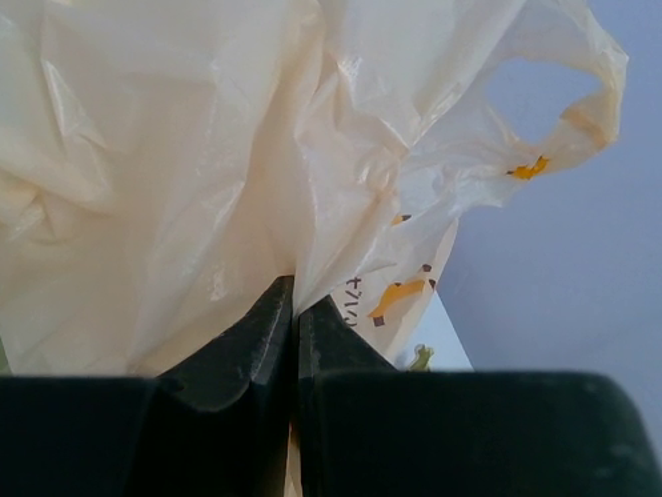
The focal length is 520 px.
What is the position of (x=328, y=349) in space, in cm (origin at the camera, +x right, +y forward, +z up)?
(-0.1, 9.1, -1.7)

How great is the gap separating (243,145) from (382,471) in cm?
12.9

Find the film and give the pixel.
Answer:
(233, 101)

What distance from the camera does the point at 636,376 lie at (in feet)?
1.896

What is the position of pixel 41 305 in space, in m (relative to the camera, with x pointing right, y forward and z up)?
(-0.100, 0.177, -0.020)

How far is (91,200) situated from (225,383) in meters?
0.117

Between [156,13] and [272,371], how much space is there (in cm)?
13.3

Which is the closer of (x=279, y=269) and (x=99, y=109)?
(x=279, y=269)

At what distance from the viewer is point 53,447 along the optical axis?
0.103 feet

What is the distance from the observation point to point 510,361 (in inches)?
24.89

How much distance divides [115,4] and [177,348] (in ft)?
0.375

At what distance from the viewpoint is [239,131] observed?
150 millimetres

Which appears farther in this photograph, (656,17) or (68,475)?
(656,17)

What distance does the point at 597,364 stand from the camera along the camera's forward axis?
0.590 metres

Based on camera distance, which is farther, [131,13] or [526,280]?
[526,280]

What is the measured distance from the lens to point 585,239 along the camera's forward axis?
542mm

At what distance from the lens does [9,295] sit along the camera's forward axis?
17.8 centimetres

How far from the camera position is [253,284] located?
0.145 metres
